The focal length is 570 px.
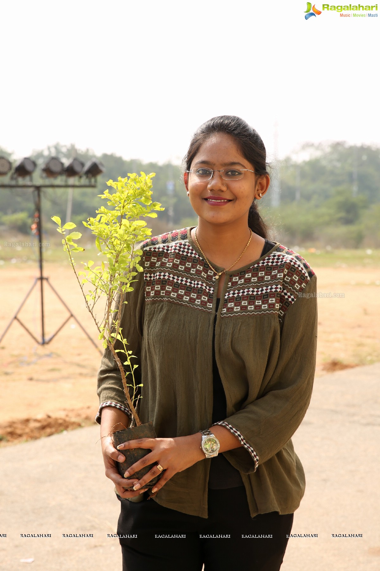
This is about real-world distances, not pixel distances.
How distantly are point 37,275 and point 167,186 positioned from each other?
1495 cm

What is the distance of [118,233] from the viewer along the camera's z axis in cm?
145

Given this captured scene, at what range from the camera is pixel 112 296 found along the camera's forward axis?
4.97ft

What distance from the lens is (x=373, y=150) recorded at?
4709 centimetres

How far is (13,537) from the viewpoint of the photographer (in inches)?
111

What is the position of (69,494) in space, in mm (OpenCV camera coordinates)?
(-697, 1205, 3266)

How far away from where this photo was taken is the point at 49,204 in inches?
1310

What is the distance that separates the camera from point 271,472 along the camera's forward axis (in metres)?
1.65

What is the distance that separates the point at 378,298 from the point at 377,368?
7112 mm

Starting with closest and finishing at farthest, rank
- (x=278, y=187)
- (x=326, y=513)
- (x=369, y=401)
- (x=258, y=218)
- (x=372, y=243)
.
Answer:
(x=258, y=218), (x=278, y=187), (x=326, y=513), (x=369, y=401), (x=372, y=243)

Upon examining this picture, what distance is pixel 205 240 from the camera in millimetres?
1718

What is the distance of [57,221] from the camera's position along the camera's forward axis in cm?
145

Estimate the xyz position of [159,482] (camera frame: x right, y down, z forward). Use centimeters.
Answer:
(-8, 50, 145)

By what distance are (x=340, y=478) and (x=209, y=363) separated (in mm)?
2376

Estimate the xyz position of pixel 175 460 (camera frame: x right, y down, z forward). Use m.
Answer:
(-0.04, 0.45, 1.45)

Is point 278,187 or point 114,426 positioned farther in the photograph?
point 278,187

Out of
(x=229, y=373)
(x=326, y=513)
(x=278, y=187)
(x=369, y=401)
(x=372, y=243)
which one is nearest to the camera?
(x=229, y=373)

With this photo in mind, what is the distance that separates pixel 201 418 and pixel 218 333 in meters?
0.24

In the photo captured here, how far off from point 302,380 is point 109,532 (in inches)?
71.3

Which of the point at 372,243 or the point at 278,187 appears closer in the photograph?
the point at 278,187

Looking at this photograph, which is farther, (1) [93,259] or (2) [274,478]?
(1) [93,259]

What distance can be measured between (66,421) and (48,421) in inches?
5.7

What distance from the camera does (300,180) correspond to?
46.0 m
